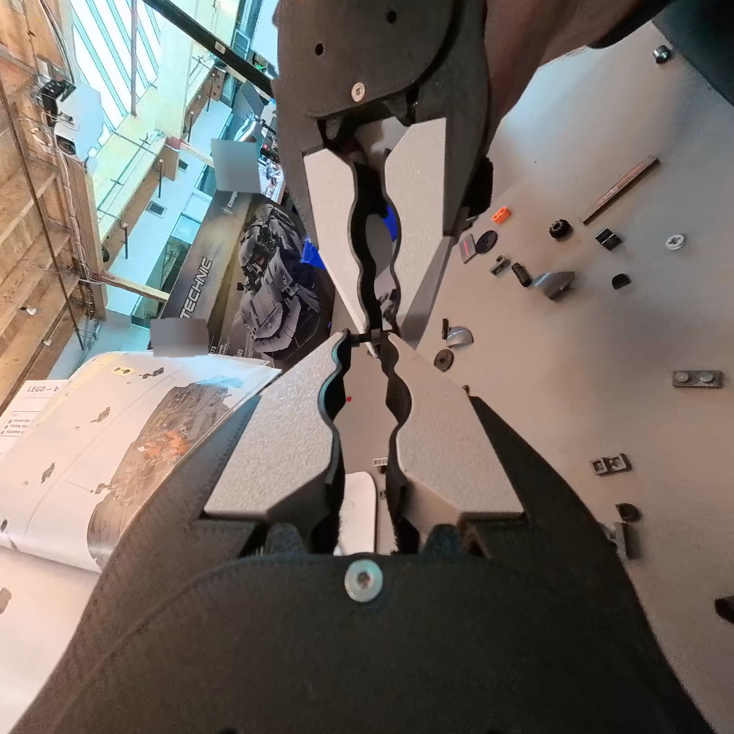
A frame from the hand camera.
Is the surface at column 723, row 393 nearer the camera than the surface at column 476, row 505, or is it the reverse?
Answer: the surface at column 476, row 505
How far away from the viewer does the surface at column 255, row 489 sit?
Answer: 67 millimetres
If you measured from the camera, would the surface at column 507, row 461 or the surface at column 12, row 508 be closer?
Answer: the surface at column 507, row 461
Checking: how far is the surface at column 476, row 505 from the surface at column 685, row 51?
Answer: 319 millimetres
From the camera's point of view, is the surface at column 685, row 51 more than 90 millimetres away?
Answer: yep
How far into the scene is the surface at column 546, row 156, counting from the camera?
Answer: 277 millimetres
